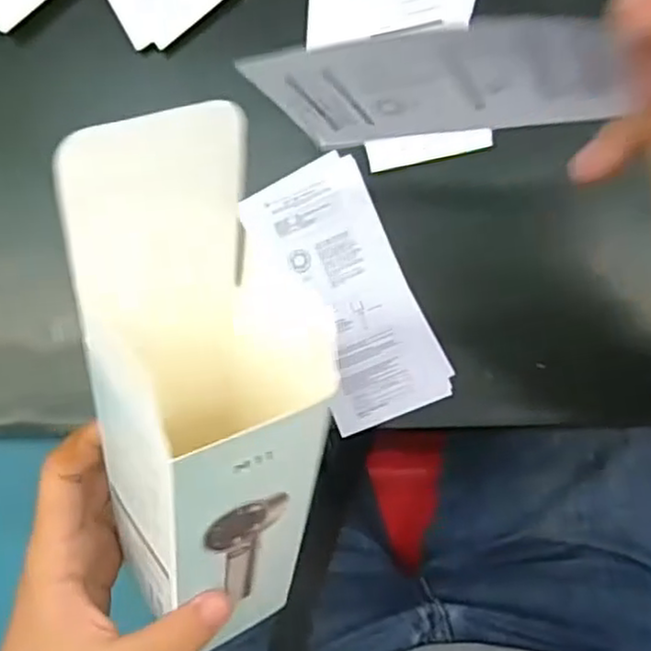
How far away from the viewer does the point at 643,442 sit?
488 millimetres

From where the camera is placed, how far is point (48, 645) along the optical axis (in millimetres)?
266

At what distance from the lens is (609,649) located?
428 mm

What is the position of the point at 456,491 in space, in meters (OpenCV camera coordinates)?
(0.095, 0.126, 0.533)

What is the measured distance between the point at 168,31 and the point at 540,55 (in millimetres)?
206

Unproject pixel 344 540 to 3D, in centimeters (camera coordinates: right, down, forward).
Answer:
(1.2, 15.9, 51.3)

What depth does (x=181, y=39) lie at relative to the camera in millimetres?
341

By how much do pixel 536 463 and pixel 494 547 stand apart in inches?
2.55

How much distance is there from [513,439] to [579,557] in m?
0.09

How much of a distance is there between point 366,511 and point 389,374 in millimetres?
262

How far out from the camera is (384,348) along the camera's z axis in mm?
340

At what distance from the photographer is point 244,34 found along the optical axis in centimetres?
34.5

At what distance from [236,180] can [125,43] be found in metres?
0.16

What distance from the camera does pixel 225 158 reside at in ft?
0.72

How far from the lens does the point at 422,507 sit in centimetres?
57.1

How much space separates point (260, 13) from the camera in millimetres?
346

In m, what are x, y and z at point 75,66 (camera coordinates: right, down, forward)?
(-0.123, -0.124, 0.342)
